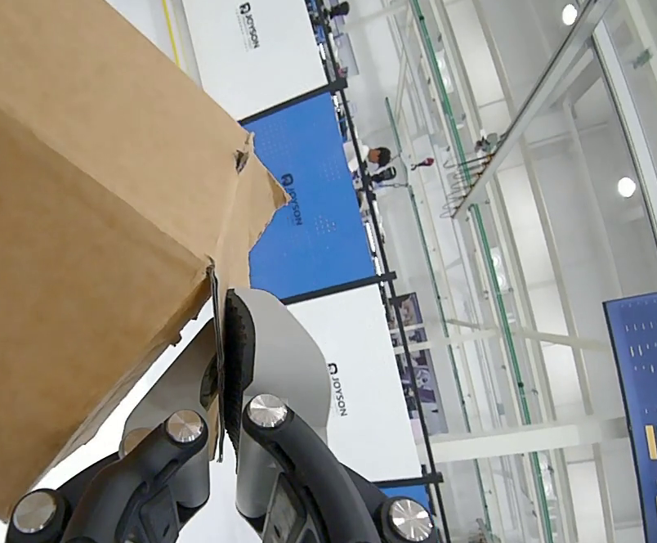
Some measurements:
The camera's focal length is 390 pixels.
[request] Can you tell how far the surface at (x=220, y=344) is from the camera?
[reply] 0.11m
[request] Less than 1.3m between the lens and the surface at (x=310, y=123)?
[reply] no
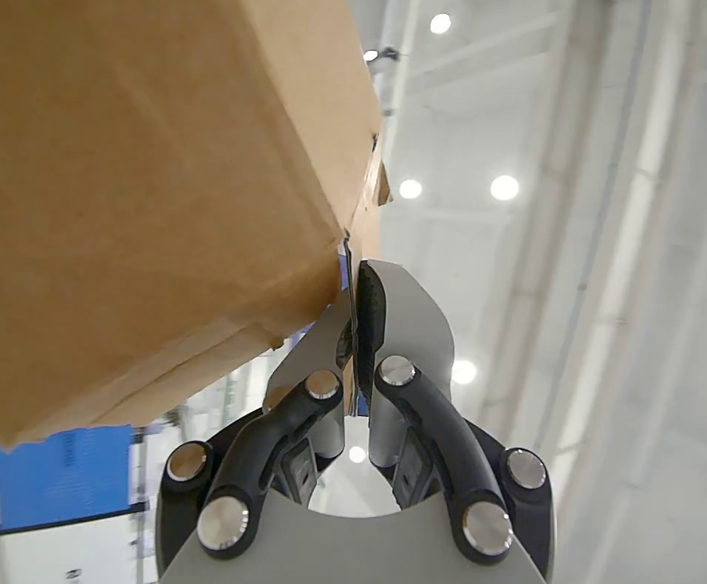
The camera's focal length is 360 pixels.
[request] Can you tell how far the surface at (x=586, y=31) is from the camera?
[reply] 3.81m
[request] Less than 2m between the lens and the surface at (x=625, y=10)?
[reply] no
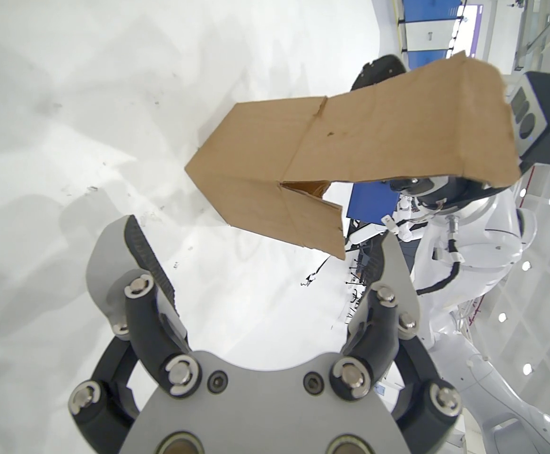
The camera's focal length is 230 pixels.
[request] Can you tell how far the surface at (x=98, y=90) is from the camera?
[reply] 0.11m
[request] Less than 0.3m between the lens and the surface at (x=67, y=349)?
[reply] yes
